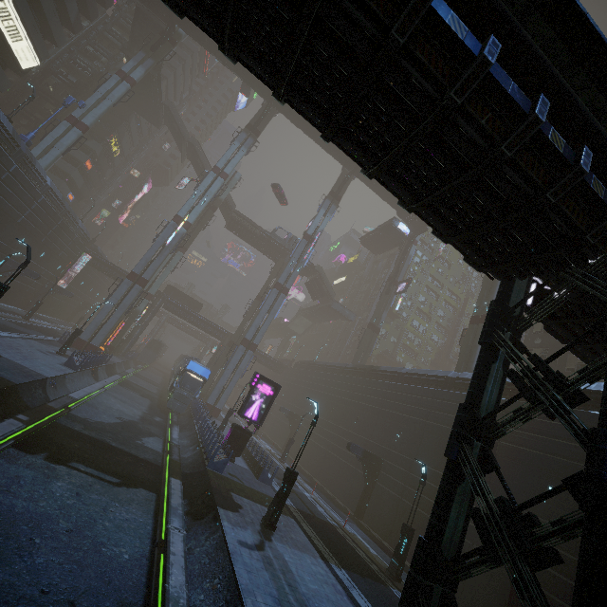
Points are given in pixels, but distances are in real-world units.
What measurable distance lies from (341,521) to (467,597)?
307 inches

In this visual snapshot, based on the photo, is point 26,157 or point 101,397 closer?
point 101,397

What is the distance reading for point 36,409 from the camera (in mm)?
13648

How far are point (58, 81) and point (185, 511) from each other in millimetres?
63058

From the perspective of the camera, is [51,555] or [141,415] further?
[141,415]

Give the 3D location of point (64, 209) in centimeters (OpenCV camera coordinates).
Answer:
(-2935, -1161, 3734)

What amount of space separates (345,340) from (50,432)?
5878 centimetres

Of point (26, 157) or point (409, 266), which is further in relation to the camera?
point (409, 266)

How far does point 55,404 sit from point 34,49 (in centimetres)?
4274

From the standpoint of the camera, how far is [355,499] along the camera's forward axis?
87.3 ft

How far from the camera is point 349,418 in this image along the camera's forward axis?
111ft

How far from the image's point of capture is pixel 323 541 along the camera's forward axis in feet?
50.4

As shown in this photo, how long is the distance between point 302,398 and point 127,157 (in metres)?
62.6

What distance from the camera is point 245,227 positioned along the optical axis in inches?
2176

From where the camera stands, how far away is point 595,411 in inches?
642

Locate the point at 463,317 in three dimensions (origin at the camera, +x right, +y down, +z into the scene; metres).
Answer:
(36.46, 3.14, 69.25)

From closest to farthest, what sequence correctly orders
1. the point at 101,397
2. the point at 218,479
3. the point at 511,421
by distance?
the point at 511,421
the point at 218,479
the point at 101,397

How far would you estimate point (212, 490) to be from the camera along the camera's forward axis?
14125 millimetres

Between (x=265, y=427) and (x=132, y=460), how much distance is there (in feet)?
129

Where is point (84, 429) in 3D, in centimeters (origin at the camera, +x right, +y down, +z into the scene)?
(-1183, 680, 1642)

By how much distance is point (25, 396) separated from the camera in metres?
15.0

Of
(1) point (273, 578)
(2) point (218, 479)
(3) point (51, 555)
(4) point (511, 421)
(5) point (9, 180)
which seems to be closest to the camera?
(4) point (511, 421)

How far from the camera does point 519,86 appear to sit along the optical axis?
541cm
